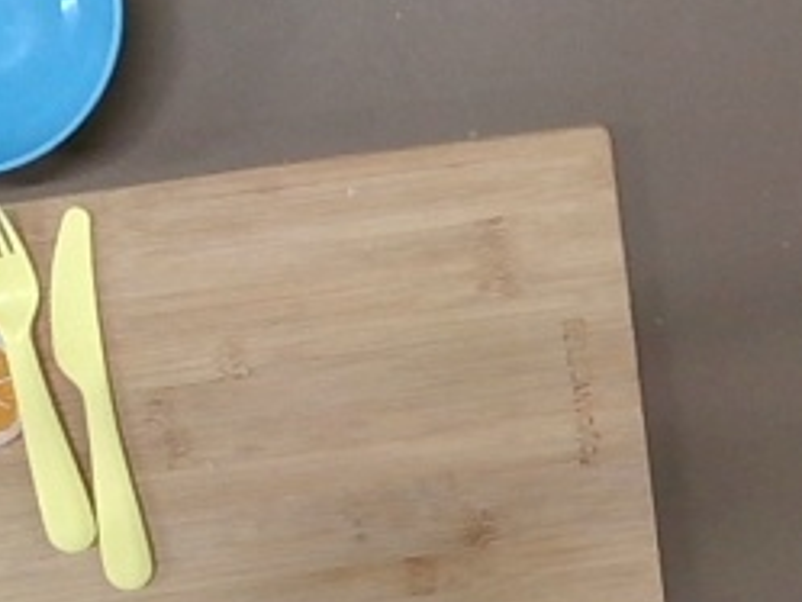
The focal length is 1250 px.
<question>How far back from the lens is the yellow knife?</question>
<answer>roughly 55.0 centimeters</answer>
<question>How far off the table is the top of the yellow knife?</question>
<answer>roughly 1.7 centimeters</answer>
